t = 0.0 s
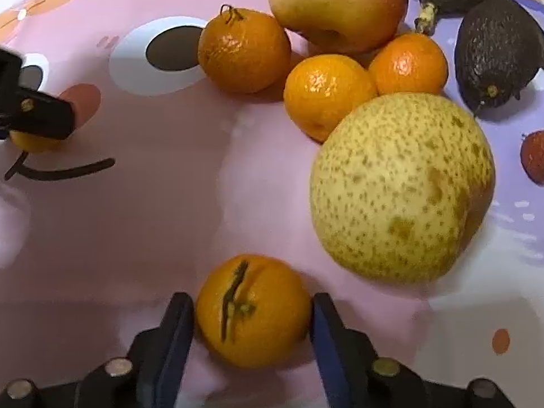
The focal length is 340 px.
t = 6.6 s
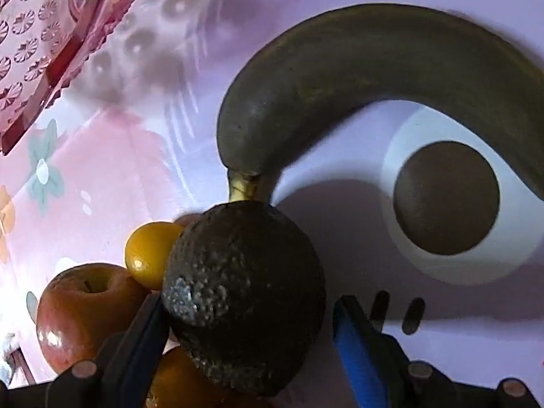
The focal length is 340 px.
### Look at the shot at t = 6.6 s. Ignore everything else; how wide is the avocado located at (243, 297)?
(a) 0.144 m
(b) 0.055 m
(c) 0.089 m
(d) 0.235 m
(b)

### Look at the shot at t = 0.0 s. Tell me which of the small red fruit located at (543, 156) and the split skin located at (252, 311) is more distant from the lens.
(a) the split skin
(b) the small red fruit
(b)

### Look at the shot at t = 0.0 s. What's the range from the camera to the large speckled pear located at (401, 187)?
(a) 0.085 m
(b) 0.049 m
(a)

